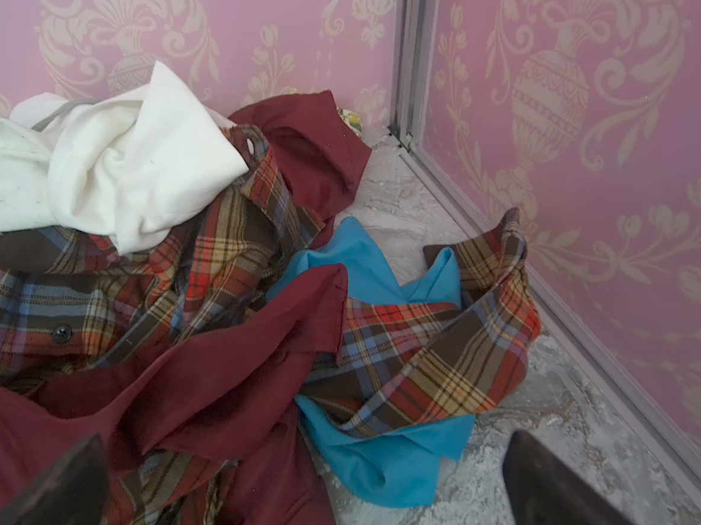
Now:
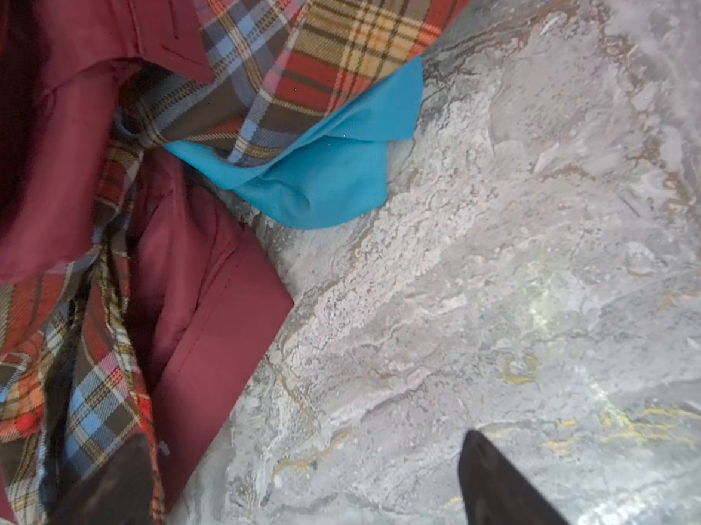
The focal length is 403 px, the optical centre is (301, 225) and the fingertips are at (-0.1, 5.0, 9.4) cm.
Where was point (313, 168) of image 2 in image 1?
[391, 455]
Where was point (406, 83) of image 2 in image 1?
[465, 423]
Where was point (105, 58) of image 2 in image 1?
[325, 350]
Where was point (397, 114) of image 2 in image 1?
[454, 441]
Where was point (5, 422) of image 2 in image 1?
out of view
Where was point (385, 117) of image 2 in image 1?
[446, 439]
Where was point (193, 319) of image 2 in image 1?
out of view
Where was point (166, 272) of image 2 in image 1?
[255, 494]
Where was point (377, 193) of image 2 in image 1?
[427, 494]
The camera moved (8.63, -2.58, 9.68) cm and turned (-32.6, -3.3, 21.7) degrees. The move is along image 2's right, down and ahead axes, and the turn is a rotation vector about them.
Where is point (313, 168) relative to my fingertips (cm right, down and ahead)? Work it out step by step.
Match in image 1: (391, 455)
Lens distortion: small
Corrected for the turn = (391, 455) rotated by (32.6, 3.3, -21.7) degrees = (435, 164)
Shift in x = 435 - 313 = 122 px
Pixels from centre = 435 - 301 = 134 px
Depth = (focal length * move right - pixels from centre * move ahead) / shift = (403 * 8.63 - 134 * 9.68) / 122 = (3477.89 - 1297.12) / 122 = 2180.77 / 122 = 17.9 cm
Right of the camera = (x - centre x) * depth / focal length = (313 - 301) * 17.9 / 403 = 0.5 cm
Down from the camera = (y - centre y) * depth / focal length = (168 - 225) * 17.9 / 403 = -2.5 cm
Offset = (right, down, depth) - fingertips = (0.5, -2.5, 17.9) - (-0.1, 5.0, 9.4) = (0.6, -7.5, 8.5) cm
Would closing now pinch that exact spot? no
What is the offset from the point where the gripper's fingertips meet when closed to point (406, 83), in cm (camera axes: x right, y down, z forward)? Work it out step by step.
Match in image 1: (465, 423)
Lens distortion: small
Corrected for the turn = (465, 423) rotated by (32.6, 3.3, -21.7) degrees = (499, 111)
Shift in x = 499 - 406 = 93 px
Pixels from centre = 499 - 301 = 198 px
Depth = (focal length * move right - pixels from centre * move ahead) / shift = (403 * 8.63 - 198 * 9.68) / 93 = (3477.89 - 1916.64) / 93 = 1561.25 / 93 = 16.8 cm
Right of the camera ~ 4.4 cm
Down from the camera ~ -5.6 cm
Offset = (right, down, depth) - fingertips = (4.4, -5.6, 16.8) - (-0.1, 5.0, 9.4) = (4.5, -10.6, 7.4) cm
Would closing now pinch that exact spot? no
